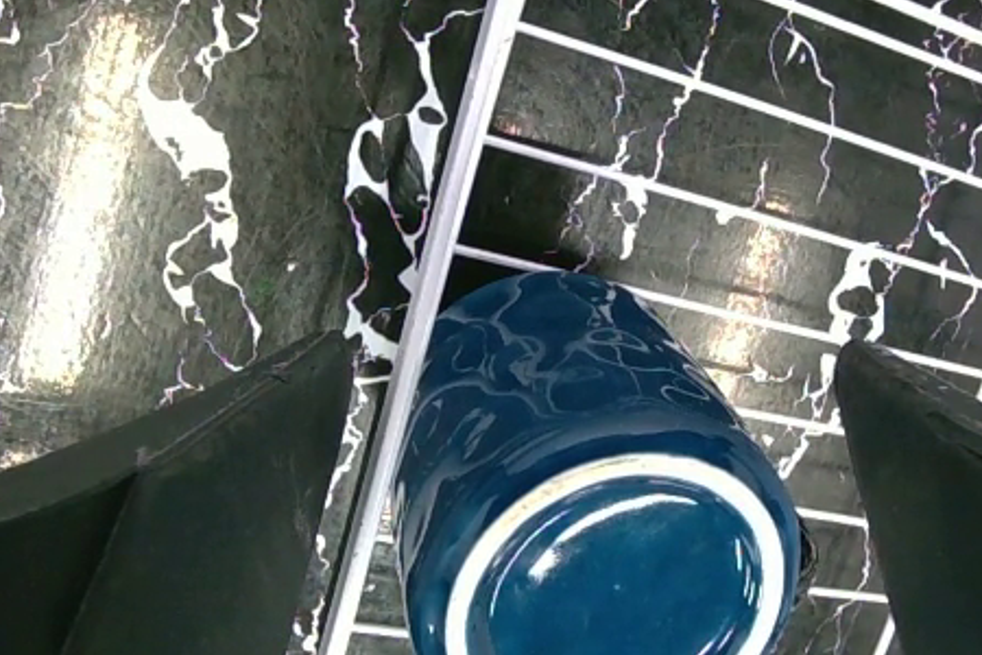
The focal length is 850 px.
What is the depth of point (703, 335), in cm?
28.0
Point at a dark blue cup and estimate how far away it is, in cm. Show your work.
Location: (592, 557)
Endpoints: (403, 588), (748, 435)
Span in the image = sqrt((748 - 403)**2 + (588 - 435)**2) = 377 px
Real span ~ 7.3 cm
Depth = focal length * real span / span in the image = 850 * 7.3 / 377 = 16.5 cm
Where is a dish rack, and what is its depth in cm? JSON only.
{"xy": [889, 46], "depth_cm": 27.6}
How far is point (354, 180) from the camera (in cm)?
23.6
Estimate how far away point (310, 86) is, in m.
0.23
